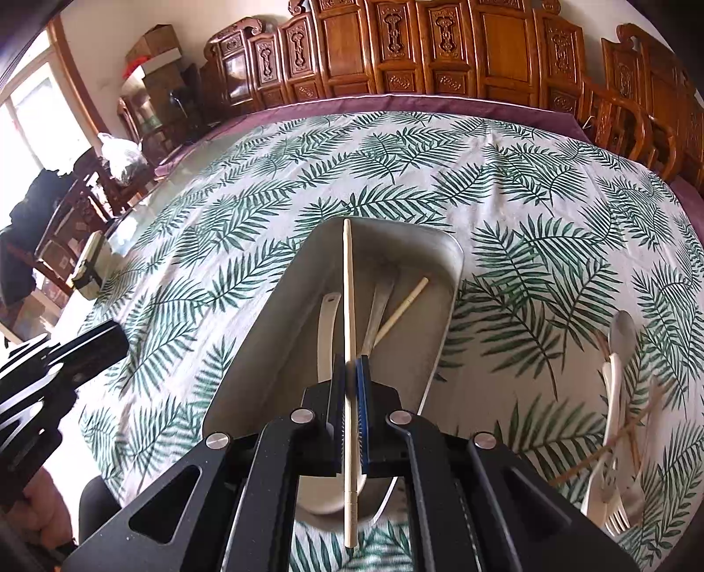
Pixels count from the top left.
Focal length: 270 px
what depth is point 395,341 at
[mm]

~207 mm

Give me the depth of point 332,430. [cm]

~7.5 cm

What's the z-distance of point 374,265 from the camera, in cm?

~24.7 cm

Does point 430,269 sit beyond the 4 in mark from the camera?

yes

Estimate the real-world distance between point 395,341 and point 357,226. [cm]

~9.9 cm

